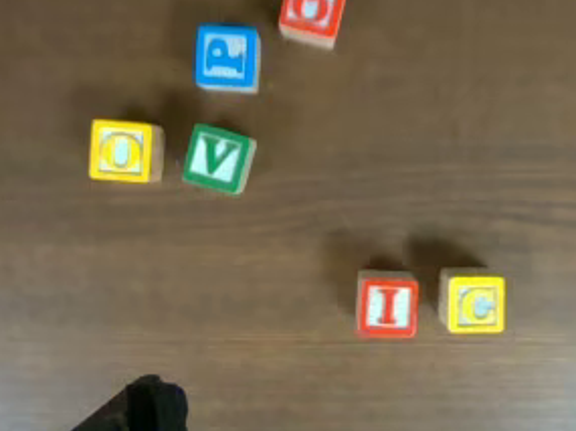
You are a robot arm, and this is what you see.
**Question:** Before I do anything, I need to know how wide the yellow-faced cube @ (124,142) is.
**Answer:** 3.5 cm

**Question:** What's the distance to the yellow-faced cube @ (124,142) from the camera position?
**Answer:** 33.8 cm

